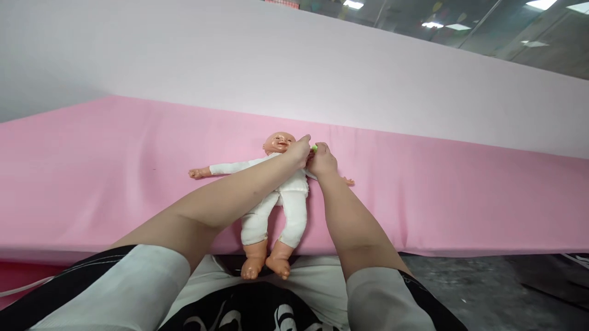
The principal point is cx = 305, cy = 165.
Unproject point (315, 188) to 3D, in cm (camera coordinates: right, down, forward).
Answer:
(3.0, 9.4, 45.0)

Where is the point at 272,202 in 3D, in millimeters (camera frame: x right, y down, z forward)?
(-77, 109, 329)

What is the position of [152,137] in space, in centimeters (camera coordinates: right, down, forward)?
(-57.1, -14.0, 53.4)

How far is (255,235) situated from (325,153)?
1.069ft

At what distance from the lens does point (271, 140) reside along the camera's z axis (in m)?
0.458

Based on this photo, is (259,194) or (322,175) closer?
(259,194)

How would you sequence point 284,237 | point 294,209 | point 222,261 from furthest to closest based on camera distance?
point 222,261 > point 294,209 > point 284,237

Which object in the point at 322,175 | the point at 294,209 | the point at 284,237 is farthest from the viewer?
the point at 322,175

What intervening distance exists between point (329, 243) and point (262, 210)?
18.1 cm

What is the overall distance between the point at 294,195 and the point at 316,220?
108 mm

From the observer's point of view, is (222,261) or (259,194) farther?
(222,261)

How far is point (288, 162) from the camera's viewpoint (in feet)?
1.073

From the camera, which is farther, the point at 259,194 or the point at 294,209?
the point at 294,209

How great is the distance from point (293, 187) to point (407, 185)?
0.452 metres

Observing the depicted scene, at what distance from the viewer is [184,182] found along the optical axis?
1.325 ft

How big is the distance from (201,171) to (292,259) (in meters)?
0.534

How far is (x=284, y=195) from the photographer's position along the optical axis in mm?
337

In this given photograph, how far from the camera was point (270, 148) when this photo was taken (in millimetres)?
456

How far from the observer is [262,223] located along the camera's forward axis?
0.287 metres

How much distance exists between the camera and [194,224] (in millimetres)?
206

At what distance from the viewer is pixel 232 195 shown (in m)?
0.249

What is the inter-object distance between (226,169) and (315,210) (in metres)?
0.303

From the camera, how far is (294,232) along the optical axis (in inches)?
11.32
